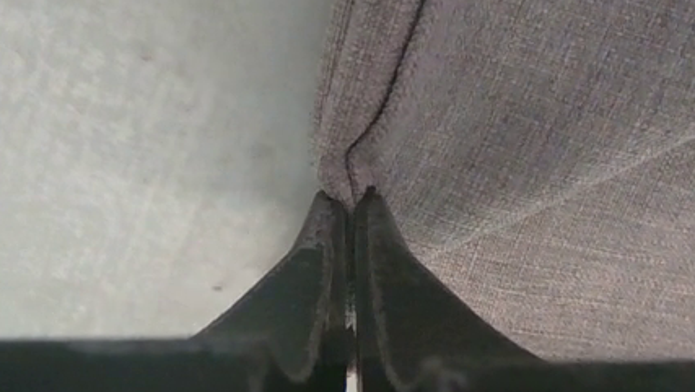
the spot at pixel <588, 57> camera range	135 mm
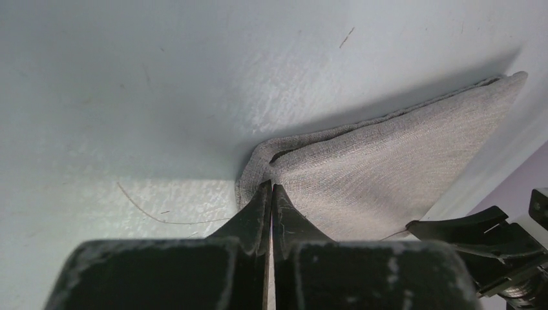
the spot at pixel <216, 13> camera range	83 mm
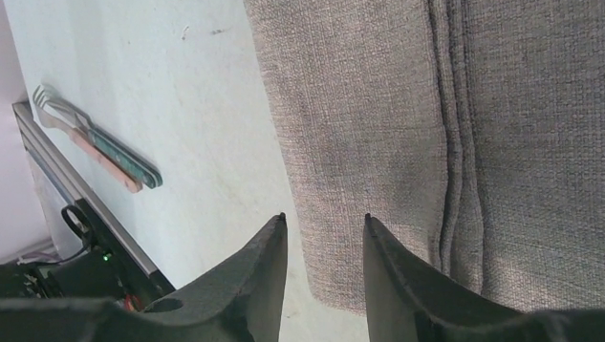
the spot at pixel <464, 63> camera range	117 mm
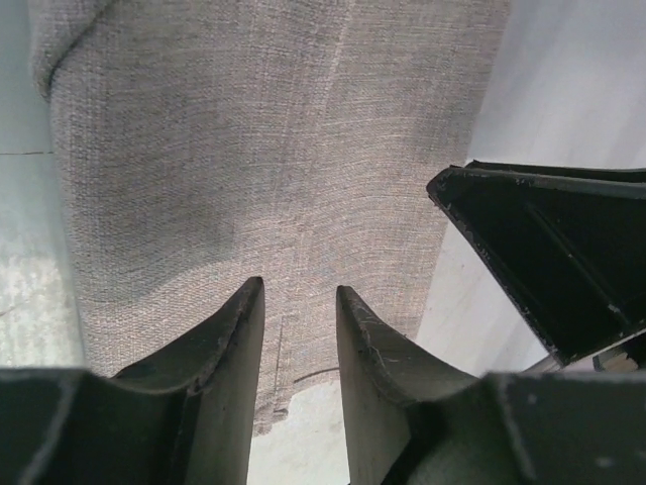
the spot at pixel <68, 221> camera range	112 mm
